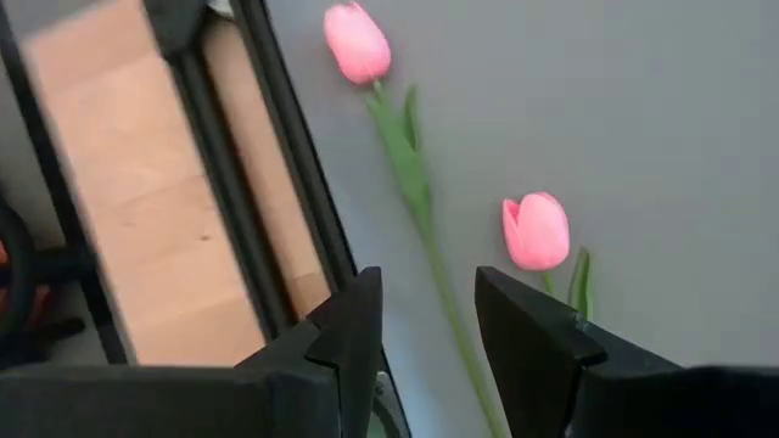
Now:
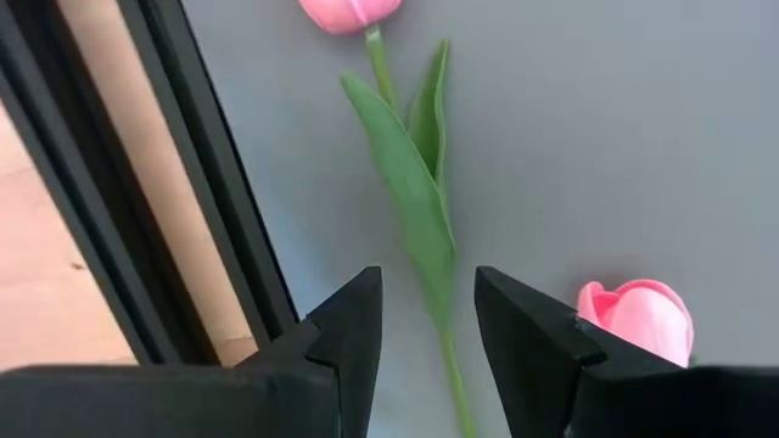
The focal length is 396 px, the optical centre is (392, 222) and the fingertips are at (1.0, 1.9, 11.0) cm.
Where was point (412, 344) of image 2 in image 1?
[406, 255]
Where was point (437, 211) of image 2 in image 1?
[416, 166]
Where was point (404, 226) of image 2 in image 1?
[399, 176]
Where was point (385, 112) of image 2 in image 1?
[387, 116]
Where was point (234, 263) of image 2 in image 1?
[309, 215]
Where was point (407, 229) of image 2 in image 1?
[400, 177]
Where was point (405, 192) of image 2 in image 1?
[399, 157]
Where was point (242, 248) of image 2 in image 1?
[314, 203]
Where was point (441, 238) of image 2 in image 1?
[420, 177]
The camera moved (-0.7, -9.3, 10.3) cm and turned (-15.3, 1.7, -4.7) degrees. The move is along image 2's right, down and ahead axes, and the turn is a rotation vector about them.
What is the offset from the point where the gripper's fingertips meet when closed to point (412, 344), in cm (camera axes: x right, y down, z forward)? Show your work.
Match in image 1: (406, 255)
Lens distortion: small
Corrected for the turn = (406, 255) rotated by (15.3, -1.7, 4.7) degrees = (396, 149)
Disparity in y = 149 - 344 = -195 px
Pixels from centre = 149 - 222 = -73 px
Depth = (focal length * move down - pixels from centre * move ahead) / disparity = (396 * (-9.3) - (-73) * 10.3) / (-195) = (-3682.8 - (-751.9)) / (-195) = -2930.9 / (-195) = 15.0 cm
Right of the camera = (x - centre x) * depth / focal length = (412 - 392) * 15.0 / 396 = 0.8 cm
Down from the camera = (y - centre y) * depth / focal length = (344 - 222) * 15.0 / 396 = 4.6 cm
Offset = (right, down, depth) - fingertips = (0.8, 4.6, 15.0) - (1.0, 1.9, 11.0) = (-0.2, 2.7, 4.0) cm
Between the fingers? no
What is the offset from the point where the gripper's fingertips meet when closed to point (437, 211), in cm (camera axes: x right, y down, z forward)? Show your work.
Match in image 1: (416, 166)
Lens distortion: small
Corrected for the turn = (416, 166) rotated by (15.3, -1.7, 4.7) degrees = (415, 53)
Disparity in y = 53 - 211 = -158 px
Pixels from centre = 53 - 222 = -169 px
Depth = (focal length * move down - pixels from centre * move ahead) / disparity = (396 * (-9.3) - (-169) * 10.3) / (-158) = (-3682.8 - (-1740.7)) / (-158) = -1942.1 / (-158) = 12.3 cm
Right of the camera = (x - centre x) * depth / focal length = (437 - 392) * 12.3 / 396 = 1.4 cm
Down from the camera = (y - centre y) * depth / focal length = (211 - 222) * 12.3 / 396 = -0.3 cm
Offset = (right, down, depth) - fingertips = (1.4, -0.3, 12.3) - (1.0, 1.9, 11.0) = (0.4, -2.2, 1.3) cm
Between the fingers? no
